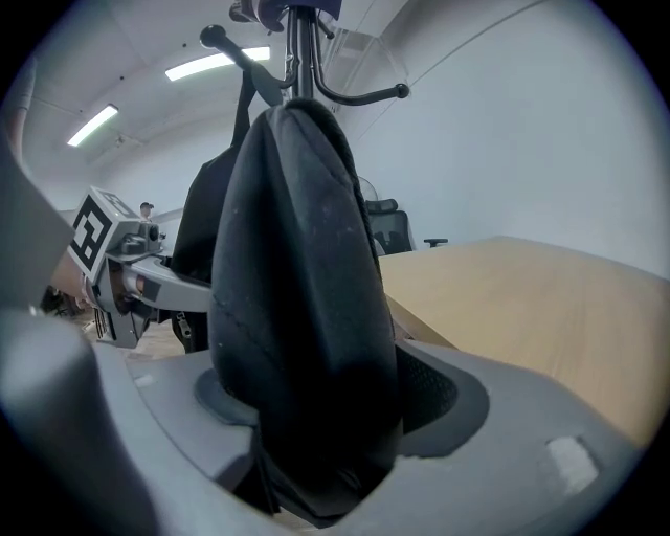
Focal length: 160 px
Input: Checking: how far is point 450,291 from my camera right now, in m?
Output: 0.242
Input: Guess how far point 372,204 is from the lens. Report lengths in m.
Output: 1.591
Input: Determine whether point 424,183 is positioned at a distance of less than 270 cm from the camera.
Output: yes
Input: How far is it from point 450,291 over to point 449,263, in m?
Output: 0.172
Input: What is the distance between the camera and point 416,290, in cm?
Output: 26.4
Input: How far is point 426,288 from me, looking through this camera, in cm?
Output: 26.6
